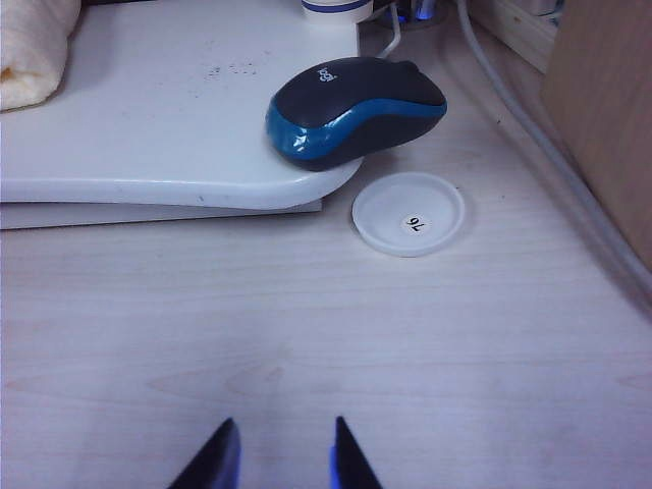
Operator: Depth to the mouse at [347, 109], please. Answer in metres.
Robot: Roughly 0.225 metres from the viewpoint.
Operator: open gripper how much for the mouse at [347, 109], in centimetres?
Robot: I'd say 5.4 centimetres.
